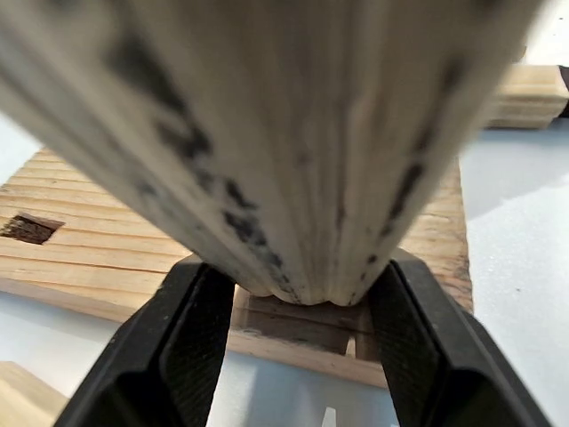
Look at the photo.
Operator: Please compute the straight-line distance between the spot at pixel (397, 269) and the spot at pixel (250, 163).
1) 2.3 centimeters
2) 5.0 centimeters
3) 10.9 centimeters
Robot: 2
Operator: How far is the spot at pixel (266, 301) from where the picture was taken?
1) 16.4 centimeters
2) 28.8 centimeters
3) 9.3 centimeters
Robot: 3
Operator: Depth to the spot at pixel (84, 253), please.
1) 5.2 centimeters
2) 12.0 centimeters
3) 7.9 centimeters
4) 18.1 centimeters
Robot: 2
